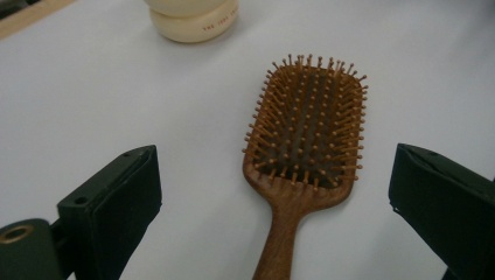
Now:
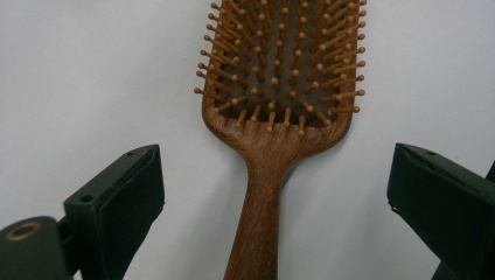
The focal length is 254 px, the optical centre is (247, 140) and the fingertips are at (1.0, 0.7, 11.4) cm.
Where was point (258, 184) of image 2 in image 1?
[280, 225]
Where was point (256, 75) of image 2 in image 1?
[287, 145]
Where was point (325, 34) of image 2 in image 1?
[336, 124]
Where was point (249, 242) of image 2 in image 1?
[268, 269]
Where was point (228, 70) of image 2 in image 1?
[267, 139]
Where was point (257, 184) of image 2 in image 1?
[279, 225]
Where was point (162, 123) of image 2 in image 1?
[209, 170]
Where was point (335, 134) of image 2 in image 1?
[340, 195]
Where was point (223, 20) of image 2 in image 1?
[267, 107]
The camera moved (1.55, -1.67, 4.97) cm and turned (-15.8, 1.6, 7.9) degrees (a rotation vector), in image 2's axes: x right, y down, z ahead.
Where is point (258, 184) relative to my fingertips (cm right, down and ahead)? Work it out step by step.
Same point in image 1: (280, 225)
Lens distortion: small
With the camera's turn undone = (280, 225) rotated by (15.8, -1.6, -7.9) degrees = (277, 148)
Parallax in y = 148 − 184 = -36 px
Pixels from centre = 148 − 140 = 8 px
Depth = (focal length × move down − pixels from centre × move ahead) / parallax = (254 × (-1.67) − 8 × 4.97) / (-36) = (-424.18 − 39.76) / (-36) = -463.94 / (-36) = 12.9 cm
Right of the camera = (x − centre x) × depth / focal length = (258 − 247) × 12.9 / 254 = 0.6 cm
Down from the camera = (y − centre y) × depth / focal length = (184 − 140) × 12.9 / 254 = 2.2 cm
From the fingertips = (right, down, depth) − fingertips = (0.6, 2.2, 12.9) − (1.0, 0.7, 11.4) = (-0.4, 1.5, 1.5) cm
Between the fingers? no
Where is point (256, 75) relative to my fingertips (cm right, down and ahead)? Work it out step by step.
Same point in image 1: (287, 145)
Lens distortion: small
With the camera's turn undone = (287, 145) rotated by (15.8, -1.6, -7.9) degrees = (276, 68)
Parallax in x = 276 − 256 = 20 px
Pixels from centre = 276 − 247 = 29 px
Depth = (focal length × move right − pixels from centre × move ahead) / parallax = (254 × 1.55 − 29 × 4.97) / 20 = (393.7 − 144.13) / 20 = 249.57 / 20 = 12.5 cm
Right of the camera = (x − centre x) × depth / focal length = (256 − 247) × 12.5 / 254 = 0.4 cm
Down from the camera = (y − centre y) × depth / focal length = (75 − 140) × 12.5 / 254 = -3.2 cm
From the fingertips = (right, down, depth) − fingertips = (0.4, -3.2, 12.5) − (1.0, 0.7, 11.4) = (-0.6, -3.9, 1.1) cm
Between the fingers? no
